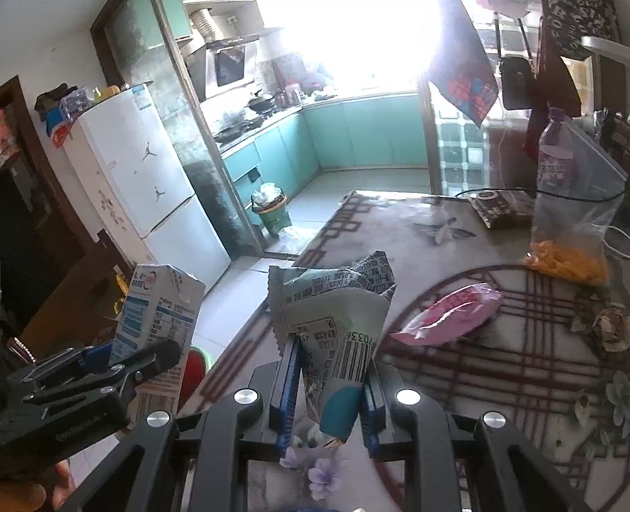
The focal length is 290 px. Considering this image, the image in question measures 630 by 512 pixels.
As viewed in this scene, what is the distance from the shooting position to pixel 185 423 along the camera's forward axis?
66mm

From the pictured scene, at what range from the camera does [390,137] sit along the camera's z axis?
2.416m

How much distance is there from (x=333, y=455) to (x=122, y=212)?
165.0cm

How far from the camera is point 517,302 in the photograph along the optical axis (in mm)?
346

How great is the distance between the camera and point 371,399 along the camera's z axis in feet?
0.246

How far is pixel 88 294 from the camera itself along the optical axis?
0.563 meters

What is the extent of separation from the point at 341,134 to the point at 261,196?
115.0 cm

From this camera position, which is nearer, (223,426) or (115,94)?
(223,426)

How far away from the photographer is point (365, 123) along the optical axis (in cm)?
242.9

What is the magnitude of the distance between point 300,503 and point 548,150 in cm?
59.2

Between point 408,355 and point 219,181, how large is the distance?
1693 millimetres

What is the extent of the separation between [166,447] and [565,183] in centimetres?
53.3

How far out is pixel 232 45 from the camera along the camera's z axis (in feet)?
6.649

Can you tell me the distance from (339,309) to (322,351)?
0.017m

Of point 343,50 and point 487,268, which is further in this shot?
point 343,50

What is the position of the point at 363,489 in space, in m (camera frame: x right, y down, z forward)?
(0.050, 0.247, 0.228)

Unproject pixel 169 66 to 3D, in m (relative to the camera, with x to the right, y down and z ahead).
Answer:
(-0.871, -1.141, 1.275)

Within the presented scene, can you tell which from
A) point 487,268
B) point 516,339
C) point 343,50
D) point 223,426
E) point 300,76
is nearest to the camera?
point 223,426

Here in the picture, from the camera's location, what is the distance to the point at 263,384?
3.28 inches

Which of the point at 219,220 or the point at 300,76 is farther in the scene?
the point at 300,76

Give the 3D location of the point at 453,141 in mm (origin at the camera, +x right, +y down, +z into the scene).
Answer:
(530, -452, 961)

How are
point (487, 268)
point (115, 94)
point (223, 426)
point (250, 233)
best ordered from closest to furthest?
point (223, 426) < point (487, 268) < point (115, 94) < point (250, 233)

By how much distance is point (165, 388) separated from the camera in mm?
155
